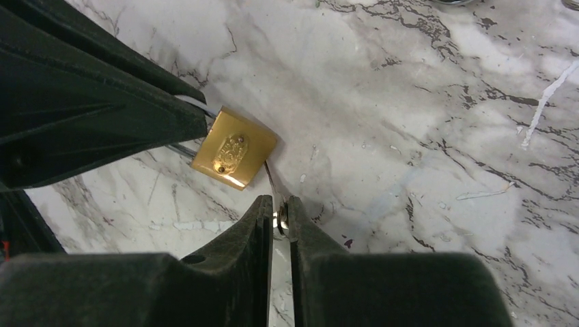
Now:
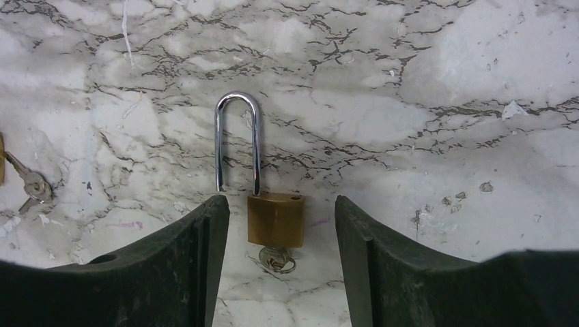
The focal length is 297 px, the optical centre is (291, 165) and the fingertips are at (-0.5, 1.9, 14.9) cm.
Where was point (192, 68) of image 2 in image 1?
out of view
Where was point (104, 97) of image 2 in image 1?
[444, 162]
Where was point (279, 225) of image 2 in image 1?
out of view
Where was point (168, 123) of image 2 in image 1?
[529, 241]
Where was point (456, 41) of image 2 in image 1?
out of view
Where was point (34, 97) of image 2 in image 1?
[344, 119]
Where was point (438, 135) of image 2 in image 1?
out of view
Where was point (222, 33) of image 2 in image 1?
out of view
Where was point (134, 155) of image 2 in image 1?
[441, 247]
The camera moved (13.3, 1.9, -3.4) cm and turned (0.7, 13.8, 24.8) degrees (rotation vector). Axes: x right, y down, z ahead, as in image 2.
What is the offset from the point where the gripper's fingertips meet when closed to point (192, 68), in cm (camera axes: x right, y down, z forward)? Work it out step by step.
In image 1: out of view, so can't triangulate
Depth ≈ 15.4 cm
Right of the camera = (x − centre x) × depth / focal length = (192 − 291) × 15.4 / 297 = -5.1 cm
Down from the camera = (y − centre y) × depth / focal length = (68 − 165) × 15.4 / 297 = -5.0 cm
From the fingertips = (right, down, depth) − fingertips = (-5.1, -5.0, 15.4) − (-0.5, 1.9, 14.9) = (-4.6, -6.9, 0.5) cm
Would the fingertips close on that exact spot? no
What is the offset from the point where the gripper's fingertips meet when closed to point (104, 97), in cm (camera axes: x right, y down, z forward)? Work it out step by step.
In image 1: (444, 162)
Lens distortion: small
With the camera's turn undone = (444, 162) rotated by (-0.7, -13.8, -24.8) degrees = (351, 122)
Disparity in x = 351 − 104 = 247 px
Pixels from centre = 351 − 291 = 60 px
Depth = (focal length × move right − pixels from centre × move ahead) / disparity = (297 × 13.3 − 60 × (-3.4)) / 247 = (3950.1 − (-204)) / 247 = 4154.1 / 247 = 16.8 cm
Right of the camera = (x − centre x) × depth / focal length = (104 − 291) × 16.8 / 297 = -10.6 cm
Down from the camera = (y − centre y) × depth / focal length = (97 − 165) × 16.8 / 297 = -3.8 cm
From the fingertips = (right, down, depth) − fingertips = (-10.6, -3.8, 16.8) − (-0.5, 1.9, 14.9) = (-10.1, -5.7, 1.9) cm
Would the fingertips close on that exact spot? no
